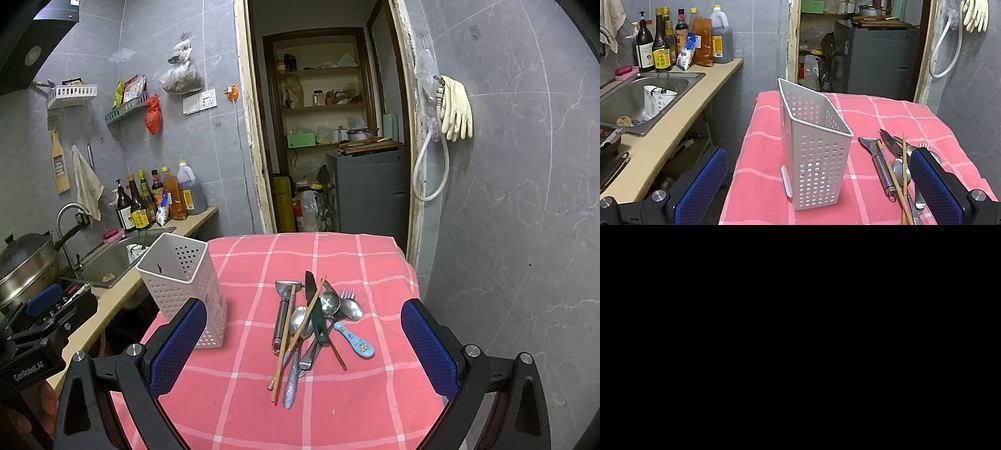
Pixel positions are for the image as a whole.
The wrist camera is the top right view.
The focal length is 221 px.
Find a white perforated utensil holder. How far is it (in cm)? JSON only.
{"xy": [813, 146], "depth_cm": 24.6}
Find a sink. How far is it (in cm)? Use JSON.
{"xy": [640, 98], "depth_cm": 67.3}
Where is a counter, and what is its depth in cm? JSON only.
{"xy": [654, 144], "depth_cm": 36.1}
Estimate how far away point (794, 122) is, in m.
0.225
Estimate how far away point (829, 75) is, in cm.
201.0
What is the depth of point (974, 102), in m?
0.835
